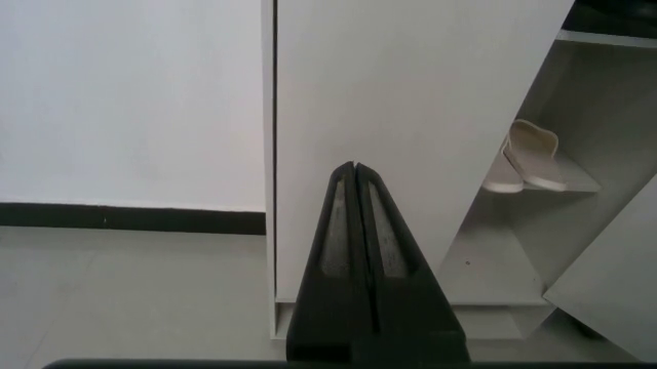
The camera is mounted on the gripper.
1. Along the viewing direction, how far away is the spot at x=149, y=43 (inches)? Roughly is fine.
~19 inches
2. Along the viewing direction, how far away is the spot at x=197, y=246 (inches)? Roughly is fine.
~27 inches
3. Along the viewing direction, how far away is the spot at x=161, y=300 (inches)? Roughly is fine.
~23 inches
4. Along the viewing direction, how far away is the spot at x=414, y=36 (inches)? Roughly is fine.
~10 inches
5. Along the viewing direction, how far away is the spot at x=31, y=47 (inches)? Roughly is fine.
~19 inches
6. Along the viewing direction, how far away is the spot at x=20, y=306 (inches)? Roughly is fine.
~22 inches
